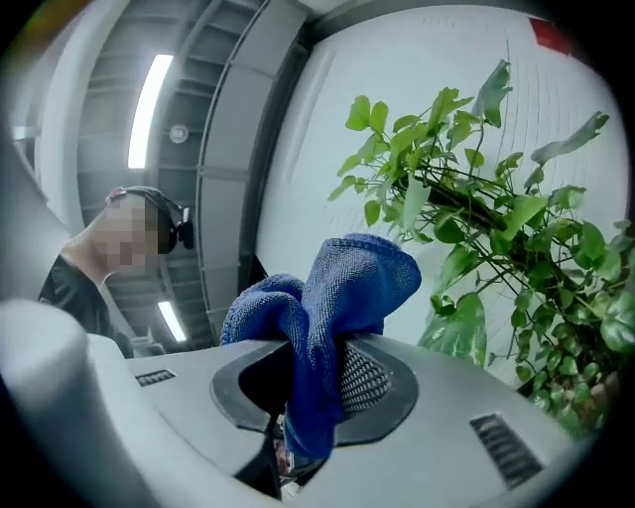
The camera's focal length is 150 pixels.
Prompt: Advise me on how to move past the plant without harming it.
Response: Go slowly and keep clear of its stems and leaves so they don't snag or tear.

Prompt: what is distance of the spot at pixel <279, 246> to the camera
In m, please. Roughly is fine.
Response: Depth: 2.3 meters.

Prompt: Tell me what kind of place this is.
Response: It is an indoor space with white walls and long ceiling lights.

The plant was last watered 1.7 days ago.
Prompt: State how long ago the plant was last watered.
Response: 1.7 days ago

Prompt: What's the distance to the spot at pixel <202, 142> from the camera position, in m? Roughly is fine.
Response: The spot at pixel <202, 142> sits about 1.3 meters away.

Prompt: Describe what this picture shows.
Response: A blue cloth is bunched up at the gripper in a fisheye view, with a leafy green plant on the right and a person wearing headphones on the left.

Prompt: Compute the depth of the cloth at <343, 288> in camera coordinates. In m, please. Roughly is fine.
Response: Maybe 0.1 meters.

